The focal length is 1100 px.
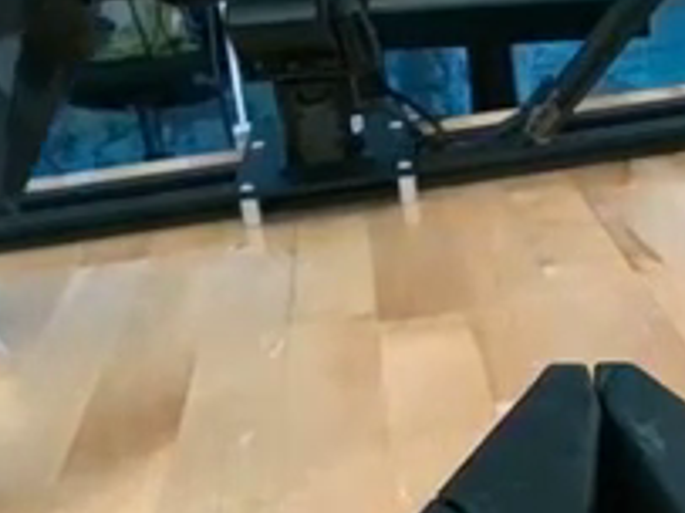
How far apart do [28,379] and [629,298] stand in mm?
316

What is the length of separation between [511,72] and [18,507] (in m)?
0.858

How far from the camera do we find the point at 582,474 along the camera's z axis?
0.078 meters

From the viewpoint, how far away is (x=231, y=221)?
0.786 metres

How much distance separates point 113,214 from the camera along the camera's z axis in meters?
0.799

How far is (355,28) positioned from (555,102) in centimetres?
15.4

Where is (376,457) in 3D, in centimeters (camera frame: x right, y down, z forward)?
(1.5, 8.4, 46.4)

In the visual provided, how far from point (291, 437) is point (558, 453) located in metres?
0.420

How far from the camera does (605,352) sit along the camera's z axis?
0.514 metres

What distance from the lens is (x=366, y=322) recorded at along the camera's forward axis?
1.940ft

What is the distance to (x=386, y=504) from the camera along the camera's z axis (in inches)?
16.99

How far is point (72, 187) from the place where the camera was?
2.798 feet

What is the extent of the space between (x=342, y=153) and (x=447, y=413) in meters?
0.326

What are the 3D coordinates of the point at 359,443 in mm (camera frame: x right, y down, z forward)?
(9, 81, 478)

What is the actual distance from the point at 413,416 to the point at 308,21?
0.312m

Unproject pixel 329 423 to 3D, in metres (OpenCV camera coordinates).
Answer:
(-0.004, 0.075, 0.498)

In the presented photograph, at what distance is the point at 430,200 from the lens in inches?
29.95

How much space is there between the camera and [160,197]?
0.812 metres
